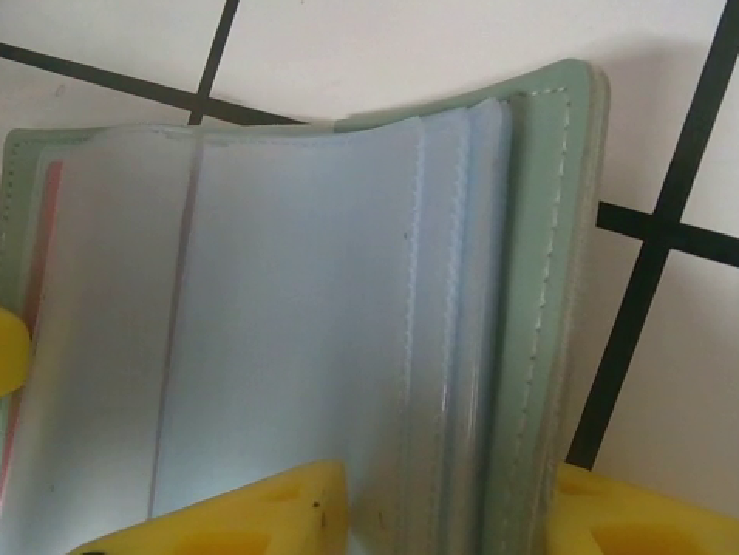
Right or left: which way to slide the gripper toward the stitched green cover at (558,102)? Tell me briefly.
Right, that's it.

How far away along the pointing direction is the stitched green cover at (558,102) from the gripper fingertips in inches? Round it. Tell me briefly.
1 inch or so.

